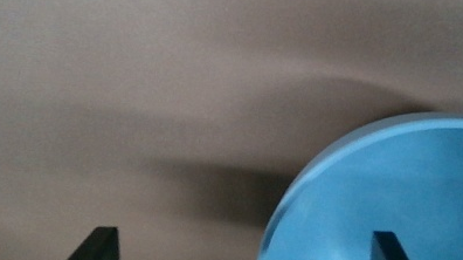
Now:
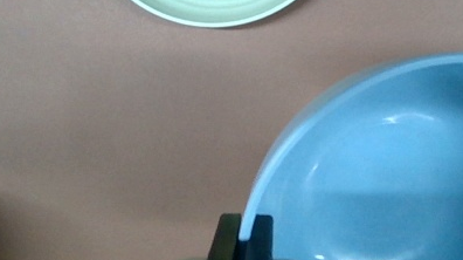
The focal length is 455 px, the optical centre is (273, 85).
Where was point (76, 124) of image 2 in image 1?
[70, 111]
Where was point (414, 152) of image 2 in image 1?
out of view
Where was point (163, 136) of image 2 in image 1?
[216, 147]
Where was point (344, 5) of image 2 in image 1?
out of view
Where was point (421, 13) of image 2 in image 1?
out of view
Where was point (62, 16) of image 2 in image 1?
out of view
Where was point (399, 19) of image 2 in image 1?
out of view
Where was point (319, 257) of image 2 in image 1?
out of view
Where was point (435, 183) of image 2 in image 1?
out of view
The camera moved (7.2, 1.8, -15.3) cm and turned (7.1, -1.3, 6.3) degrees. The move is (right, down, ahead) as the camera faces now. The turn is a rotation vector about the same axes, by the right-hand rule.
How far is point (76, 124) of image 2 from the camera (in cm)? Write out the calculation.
Match in image 1: (70, 111)
Lens distortion: small
Without the rotation = (70, 111) rotated by (-7.1, 1.3, -6.3) degrees = (86, 190)
Parallax in y = 190 - 124 = 66 px
Pixels from centre = 190 - 85 = 105 px
Depth = (focal length * move down - pixels from centre * move ahead) / parallax = (455 * 1.8 - 105 * (-15.3)) / 66 = (819 - (-1606.5)) / 66 = 2425.5 / 66 = 36.8 cm
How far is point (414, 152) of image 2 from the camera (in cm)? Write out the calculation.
Match in image 1: out of view, so can't triangulate
Depth ≈ 18.5 cm
